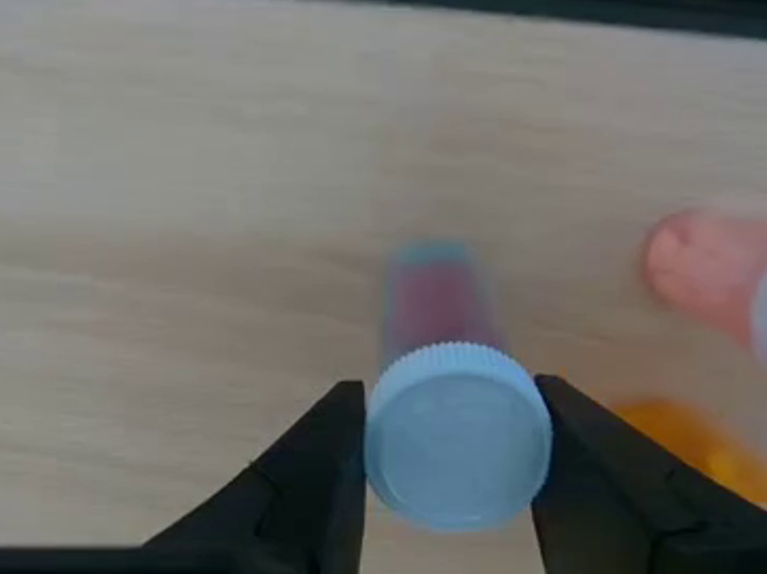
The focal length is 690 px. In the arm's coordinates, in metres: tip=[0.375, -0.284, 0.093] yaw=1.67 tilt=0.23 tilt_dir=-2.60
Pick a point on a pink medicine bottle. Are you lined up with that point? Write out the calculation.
Pink medicine bottle: at (454, 435)
Spot straight below the gripper: (423, 409)
Gap right in the picture: about 0.003 m
Gap up in the picture: about 0.004 m
Picture right, in the arm's axes = (cos(yaw), sin(yaw)) = (cos(1.67), sin(1.67)) = (-0.099, 0.995)
Picture up, in the arm's axes = (-sin(yaw), cos(yaw)) = (-0.995, -0.099)
Move = gap right * picture right + gap up * picture up = 0.003 * (-0.099, 0.995) + 0.004 * (-0.995, -0.099) = (-0.004, 0.003) m
New position = tip + move = (0.375, -0.284) + (-0.004, 0.003) = (0.371, -0.281) m
Length of the move = sqrt((-0.004)^2 + 0.003^2) = 0.005 m
Lined up (within 0.02 m)? 0.005 < 0.02, so yes
